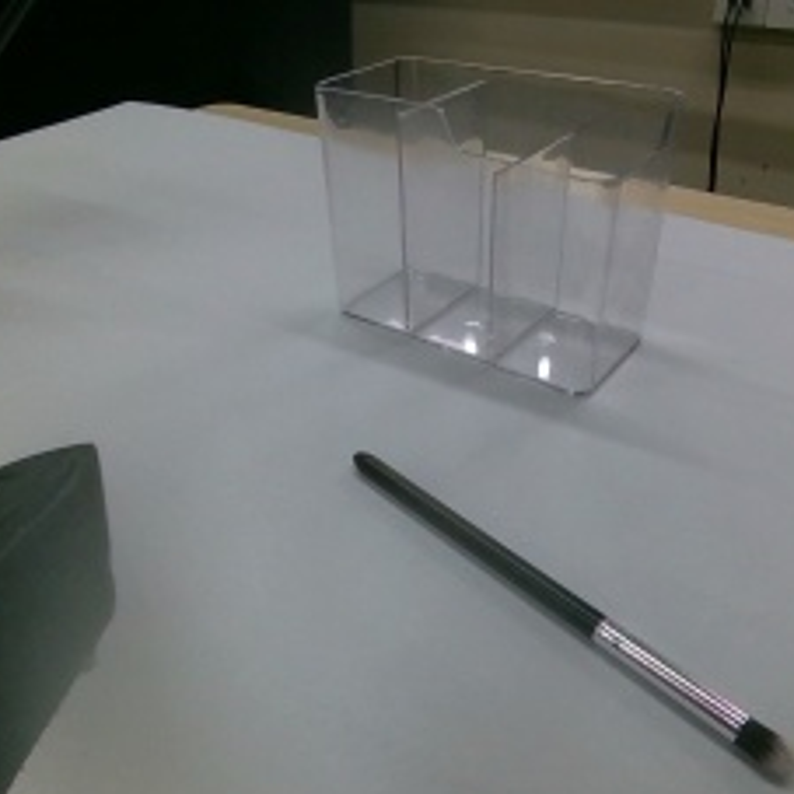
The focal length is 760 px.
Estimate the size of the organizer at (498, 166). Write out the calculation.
Actual size ~ 13.1 cm
Edge pixels: (331, 197), (656, 247)
Apparent size = sqrt((656 - 331)**2 + (247 - 197)**2) = 329 px
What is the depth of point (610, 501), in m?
0.245
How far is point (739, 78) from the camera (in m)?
1.311
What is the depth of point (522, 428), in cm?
27.7
